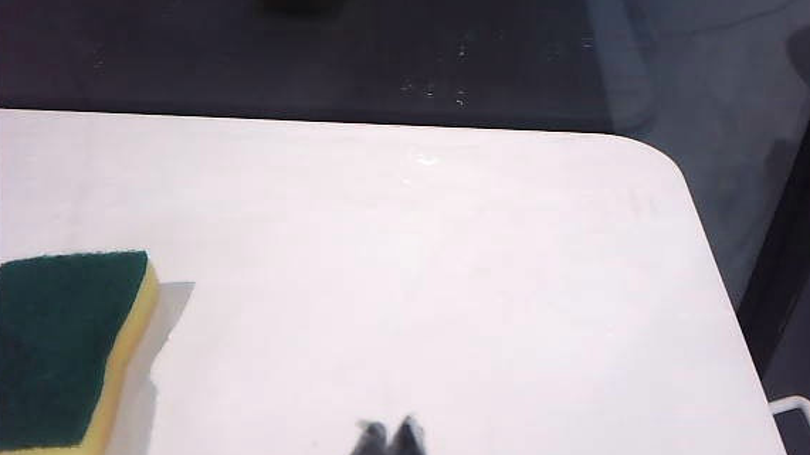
How far do the arm's fingertips sit from the sponge? No need to be exact. Say it as you would aloud.

Nine inches.

